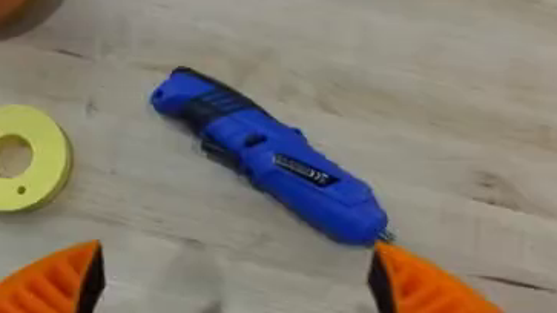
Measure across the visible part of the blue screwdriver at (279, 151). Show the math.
Real size ~ 5.4 cm
Endpoints: (255, 187), (295, 129)
Size in pixels = sqrt((295 - 255)**2 + (187 - 129)**2) = 70 px
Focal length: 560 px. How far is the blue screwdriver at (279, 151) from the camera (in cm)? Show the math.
Distance from the camera = focal length * real size / size in pixels = 560 * 5.4 / 70 = 43.2 cm
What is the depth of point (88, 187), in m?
0.456
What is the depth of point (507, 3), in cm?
49.2
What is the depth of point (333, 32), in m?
0.485
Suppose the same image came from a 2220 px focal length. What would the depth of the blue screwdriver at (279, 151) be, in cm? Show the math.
Distance from the camera = focal length * real size / size in pixels = 2220 * 5.4 / 70 = 171.3 cm
